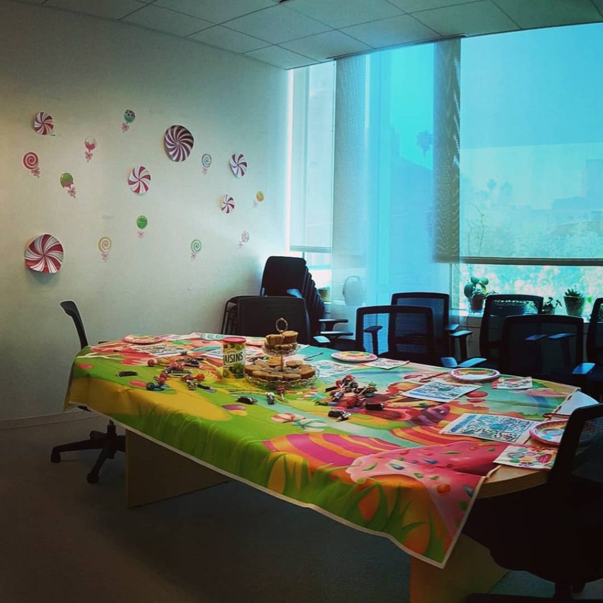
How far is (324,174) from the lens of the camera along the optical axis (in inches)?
238

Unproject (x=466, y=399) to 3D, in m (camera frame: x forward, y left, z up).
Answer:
(2.36, -0.63, -0.37)

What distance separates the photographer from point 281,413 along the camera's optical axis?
218cm

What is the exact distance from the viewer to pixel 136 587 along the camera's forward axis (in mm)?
2428

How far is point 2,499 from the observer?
3.20 metres

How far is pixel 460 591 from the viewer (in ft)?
6.64

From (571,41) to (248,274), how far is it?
3.31 m

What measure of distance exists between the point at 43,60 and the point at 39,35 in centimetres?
17

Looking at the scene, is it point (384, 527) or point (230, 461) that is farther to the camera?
point (230, 461)

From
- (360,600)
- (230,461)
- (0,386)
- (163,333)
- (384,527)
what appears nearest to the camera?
(384,527)

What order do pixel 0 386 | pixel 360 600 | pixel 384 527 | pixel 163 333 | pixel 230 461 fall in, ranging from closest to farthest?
pixel 384 527 → pixel 230 461 → pixel 360 600 → pixel 0 386 → pixel 163 333

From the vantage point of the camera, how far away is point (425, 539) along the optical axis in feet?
5.04

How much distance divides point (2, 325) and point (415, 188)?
3.41 m

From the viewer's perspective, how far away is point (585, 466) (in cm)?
167

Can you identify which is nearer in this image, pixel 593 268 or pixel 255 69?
pixel 593 268

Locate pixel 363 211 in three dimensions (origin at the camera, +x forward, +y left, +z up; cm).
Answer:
(557, -56, 82)

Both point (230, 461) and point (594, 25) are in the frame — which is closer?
point (230, 461)

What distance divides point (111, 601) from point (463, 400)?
1536mm

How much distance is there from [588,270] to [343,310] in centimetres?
210

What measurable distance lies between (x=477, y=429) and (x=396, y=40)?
4.07m

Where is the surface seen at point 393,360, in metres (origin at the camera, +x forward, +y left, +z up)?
(3.08, -0.46, -0.30)

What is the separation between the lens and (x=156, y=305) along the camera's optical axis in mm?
5195

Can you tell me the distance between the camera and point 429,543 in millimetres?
1529
